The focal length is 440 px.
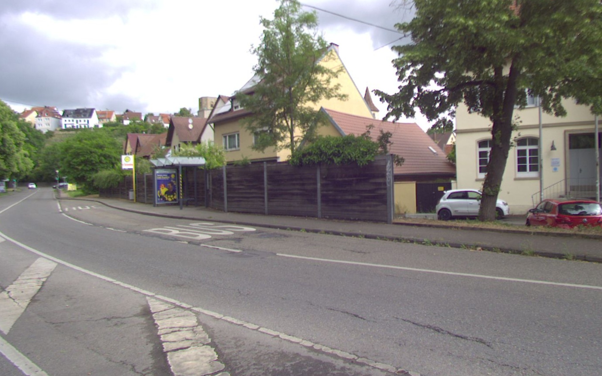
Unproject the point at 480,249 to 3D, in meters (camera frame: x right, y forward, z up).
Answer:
(3.74, 9.03, -1.25)

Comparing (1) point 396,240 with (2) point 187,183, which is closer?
(1) point 396,240

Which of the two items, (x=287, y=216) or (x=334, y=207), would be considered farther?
(x=287, y=216)

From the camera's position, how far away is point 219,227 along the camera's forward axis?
1536cm

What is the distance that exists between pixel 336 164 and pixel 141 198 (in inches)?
823

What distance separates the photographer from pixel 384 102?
15365mm

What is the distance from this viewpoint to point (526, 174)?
919 inches

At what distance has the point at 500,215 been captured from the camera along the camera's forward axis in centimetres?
1288

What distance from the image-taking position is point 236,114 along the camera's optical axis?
36.2 meters

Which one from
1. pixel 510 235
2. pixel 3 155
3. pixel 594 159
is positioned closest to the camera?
pixel 510 235

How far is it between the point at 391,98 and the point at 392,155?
214cm

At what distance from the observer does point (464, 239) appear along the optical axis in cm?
987

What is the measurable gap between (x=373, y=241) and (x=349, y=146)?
13.7 feet

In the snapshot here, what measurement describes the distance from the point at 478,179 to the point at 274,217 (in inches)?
523

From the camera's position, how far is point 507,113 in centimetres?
1293

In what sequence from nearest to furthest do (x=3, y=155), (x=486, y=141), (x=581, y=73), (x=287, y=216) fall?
(x=581, y=73), (x=287, y=216), (x=486, y=141), (x=3, y=155)

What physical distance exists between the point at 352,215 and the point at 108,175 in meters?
34.8

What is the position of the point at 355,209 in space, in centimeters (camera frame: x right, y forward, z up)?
(178, 1420, -69)

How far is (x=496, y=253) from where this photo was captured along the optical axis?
8590 millimetres

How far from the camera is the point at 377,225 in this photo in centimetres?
1304

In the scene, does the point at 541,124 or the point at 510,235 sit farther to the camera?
the point at 541,124

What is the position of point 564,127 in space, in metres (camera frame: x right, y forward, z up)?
(13.70, 22.36, 3.08)

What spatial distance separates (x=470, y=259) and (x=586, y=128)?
1838 centimetres
